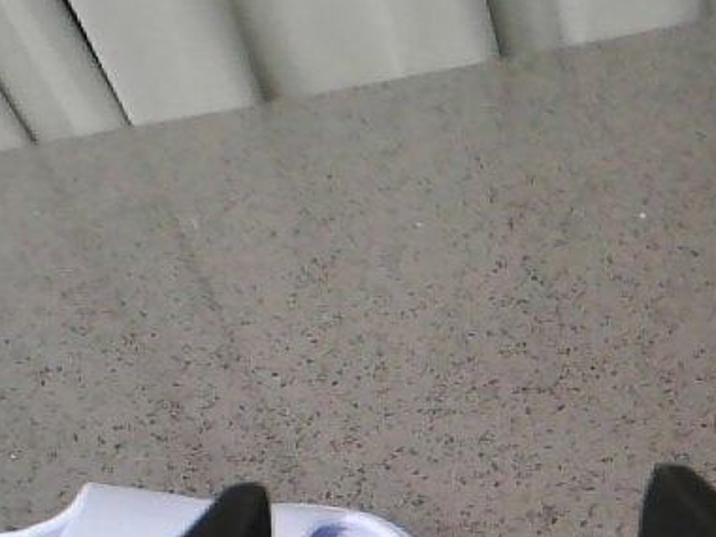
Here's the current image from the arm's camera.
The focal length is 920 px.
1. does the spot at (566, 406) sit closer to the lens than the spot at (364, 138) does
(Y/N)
Y
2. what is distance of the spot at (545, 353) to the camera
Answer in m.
0.387 m
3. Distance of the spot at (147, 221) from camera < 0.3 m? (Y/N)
N
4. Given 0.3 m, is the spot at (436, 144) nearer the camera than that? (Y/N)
N
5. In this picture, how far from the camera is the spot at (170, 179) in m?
0.597 m
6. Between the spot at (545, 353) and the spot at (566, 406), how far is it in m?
0.032 m
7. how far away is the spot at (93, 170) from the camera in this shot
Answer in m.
0.635 m
